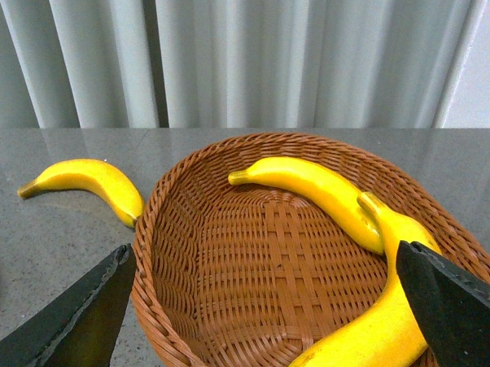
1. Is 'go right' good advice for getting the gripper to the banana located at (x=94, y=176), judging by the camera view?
no
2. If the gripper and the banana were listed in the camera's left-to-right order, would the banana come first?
yes
